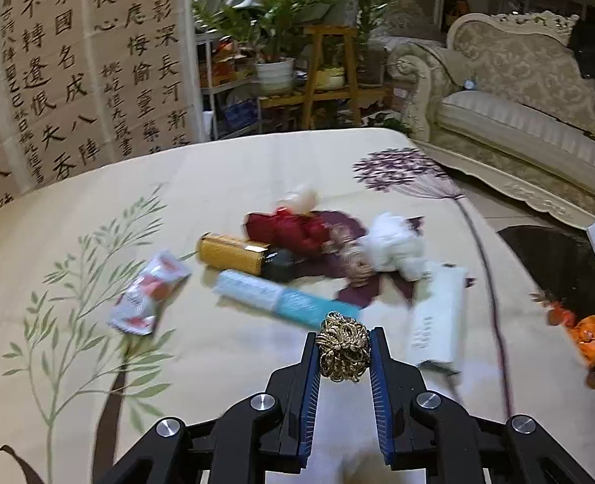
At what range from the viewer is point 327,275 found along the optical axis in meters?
0.214

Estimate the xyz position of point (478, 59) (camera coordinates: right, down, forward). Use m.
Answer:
(1.094, -1.208, 1.511)

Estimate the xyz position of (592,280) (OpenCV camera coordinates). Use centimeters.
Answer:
(43.8, 4.9, 31.0)

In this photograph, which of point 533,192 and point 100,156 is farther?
point 533,192

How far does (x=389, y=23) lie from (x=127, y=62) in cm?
277.4

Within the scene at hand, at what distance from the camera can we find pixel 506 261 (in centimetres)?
20.8

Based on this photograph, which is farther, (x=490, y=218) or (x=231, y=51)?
(x=231, y=51)

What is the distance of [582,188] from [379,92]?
3.446ft

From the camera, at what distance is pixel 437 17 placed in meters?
3.218

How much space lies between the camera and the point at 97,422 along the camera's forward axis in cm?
13.5

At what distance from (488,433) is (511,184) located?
62.61 inches

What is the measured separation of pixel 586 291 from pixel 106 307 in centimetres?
59.6

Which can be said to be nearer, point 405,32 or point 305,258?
point 305,258

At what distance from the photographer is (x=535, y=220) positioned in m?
1.236

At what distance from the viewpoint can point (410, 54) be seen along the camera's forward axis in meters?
1.303

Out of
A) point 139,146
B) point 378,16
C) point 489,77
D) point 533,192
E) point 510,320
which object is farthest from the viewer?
point 489,77

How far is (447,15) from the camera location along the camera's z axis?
3351 millimetres

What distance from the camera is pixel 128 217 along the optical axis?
0.296m

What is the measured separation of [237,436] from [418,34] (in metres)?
3.874

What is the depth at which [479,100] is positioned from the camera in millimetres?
1222

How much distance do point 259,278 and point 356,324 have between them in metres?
0.104

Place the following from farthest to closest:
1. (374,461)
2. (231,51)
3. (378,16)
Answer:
1. (231,51)
2. (378,16)
3. (374,461)

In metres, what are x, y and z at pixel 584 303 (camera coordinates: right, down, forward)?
(0.436, 0.087, 0.322)
